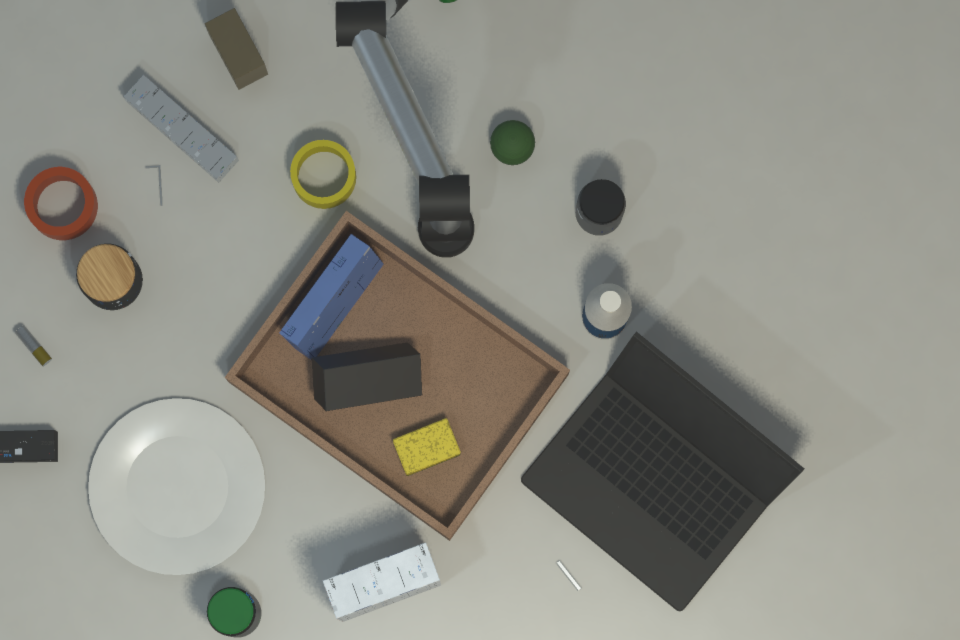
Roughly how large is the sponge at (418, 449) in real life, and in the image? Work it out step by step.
True size: about 8.3 cm
Endpoints: (400, 457), (453, 436)
Size in pixels = sqrt((453 - 400)^2 + (457 - 436)^2) = 57 px
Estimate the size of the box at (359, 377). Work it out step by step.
True size: about 15.8 cm
Endpoints: (313, 385), (420, 368)
Size in pixels = sqrt((420 - 313)^2 + (385 - 368)^2) = 108 px
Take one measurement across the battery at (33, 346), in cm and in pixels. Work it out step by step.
True size: about 6.7 cm
Endpoints: (18, 328), (47, 362)
Size in pixels = sqrt((47 - 18)^2 + (362 - 328)^2) = 45 px
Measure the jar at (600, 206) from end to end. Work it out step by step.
True size: about 8.3 cm
Endpoints: (591, 233), (609, 181)
Size in pixels = sqrt((609 - 591)^2 + (233 - 181)^2) = 55 px
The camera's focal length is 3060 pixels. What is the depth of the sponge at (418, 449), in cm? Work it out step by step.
Depth = focal length * true size / size in pixels = 3060 * 8.3 / 57 = 445.6 cm
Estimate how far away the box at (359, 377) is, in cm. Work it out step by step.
Depth = focal length * true size / size in pixels = 3060 * 15.8 / 108 = 447.7 cm
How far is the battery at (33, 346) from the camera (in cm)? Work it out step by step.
Depth = focal length * true size / size in pixels = 3060 * 6.7 / 45 = 455.6 cm
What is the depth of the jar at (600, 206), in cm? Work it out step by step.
Depth = focal length * true size / size in pixels = 3060 * 8.3 / 55 = 461.8 cm
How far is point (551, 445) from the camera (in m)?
4.474
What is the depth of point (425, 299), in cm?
450.8
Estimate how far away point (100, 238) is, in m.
4.520
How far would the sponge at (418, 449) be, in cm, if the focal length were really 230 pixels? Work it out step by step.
Depth = focal length * true size / size in pixels = 230 * 8.3 / 57 = 33.5 cm
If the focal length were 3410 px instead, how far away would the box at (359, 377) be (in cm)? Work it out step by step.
Depth = focal length * true size / size in pixels = 3410 * 15.8 / 108 = 498.9 cm
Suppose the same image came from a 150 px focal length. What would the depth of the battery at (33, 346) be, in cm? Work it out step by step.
Depth = focal length * true size / size in pixels = 150 * 6.7 / 45 = 22.3 cm
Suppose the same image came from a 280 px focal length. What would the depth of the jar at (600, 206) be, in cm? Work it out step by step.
Depth = focal length * true size / size in pixels = 280 * 8.3 / 55 = 42.3 cm
